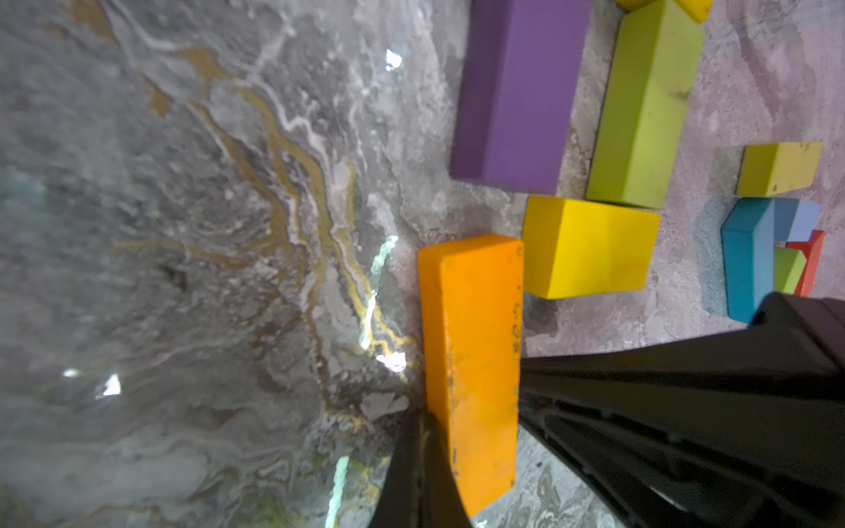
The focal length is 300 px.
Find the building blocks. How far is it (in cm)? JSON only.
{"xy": [590, 247], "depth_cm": 9.9}
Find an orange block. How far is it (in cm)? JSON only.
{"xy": [472, 357], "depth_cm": 8.4}
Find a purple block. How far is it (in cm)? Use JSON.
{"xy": [516, 91], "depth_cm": 7.1}
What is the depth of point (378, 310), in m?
0.083
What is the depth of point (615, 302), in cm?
14.4
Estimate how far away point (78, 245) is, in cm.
5.2
